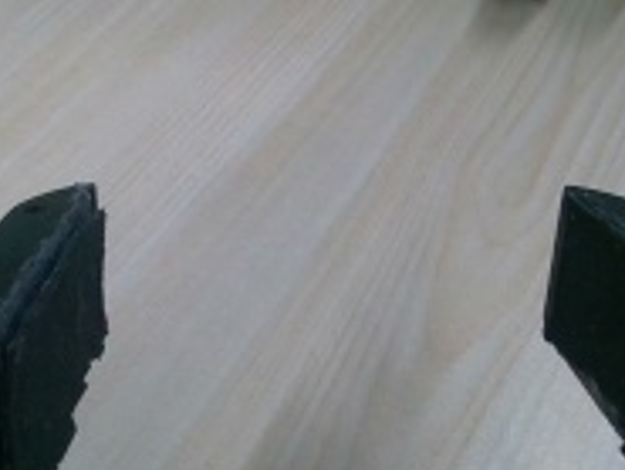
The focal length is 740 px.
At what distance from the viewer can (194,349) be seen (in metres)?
0.162

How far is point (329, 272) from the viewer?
0.178 meters

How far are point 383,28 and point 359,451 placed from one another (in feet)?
0.444

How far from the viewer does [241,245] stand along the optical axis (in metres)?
0.179

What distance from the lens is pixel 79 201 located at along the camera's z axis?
9.0 cm

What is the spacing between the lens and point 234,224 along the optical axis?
0.183m

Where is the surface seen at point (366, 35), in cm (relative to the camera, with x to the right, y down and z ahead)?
(1.7, -6.3, 22.9)

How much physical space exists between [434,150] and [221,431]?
0.098m

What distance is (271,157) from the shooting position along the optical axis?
0.196 m

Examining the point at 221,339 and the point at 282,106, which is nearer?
the point at 221,339

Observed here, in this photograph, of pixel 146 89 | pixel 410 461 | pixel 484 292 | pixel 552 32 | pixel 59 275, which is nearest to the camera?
pixel 59 275

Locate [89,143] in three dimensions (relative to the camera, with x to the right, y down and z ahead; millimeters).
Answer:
(-60, -24, 191)

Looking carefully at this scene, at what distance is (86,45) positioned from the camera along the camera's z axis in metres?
0.213

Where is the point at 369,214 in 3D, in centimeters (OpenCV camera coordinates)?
(1.4, -0.5, 19.0)

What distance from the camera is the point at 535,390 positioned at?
167 mm

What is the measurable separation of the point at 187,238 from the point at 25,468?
0.363 ft

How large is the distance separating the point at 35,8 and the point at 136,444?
142mm

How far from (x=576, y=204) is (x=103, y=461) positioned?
0.103m

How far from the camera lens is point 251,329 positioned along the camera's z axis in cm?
16.7

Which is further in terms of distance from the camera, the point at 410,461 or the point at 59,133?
the point at 59,133

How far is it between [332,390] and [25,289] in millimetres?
100

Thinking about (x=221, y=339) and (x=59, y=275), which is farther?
(x=221, y=339)

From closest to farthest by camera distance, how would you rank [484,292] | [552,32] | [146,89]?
[484,292], [146,89], [552,32]
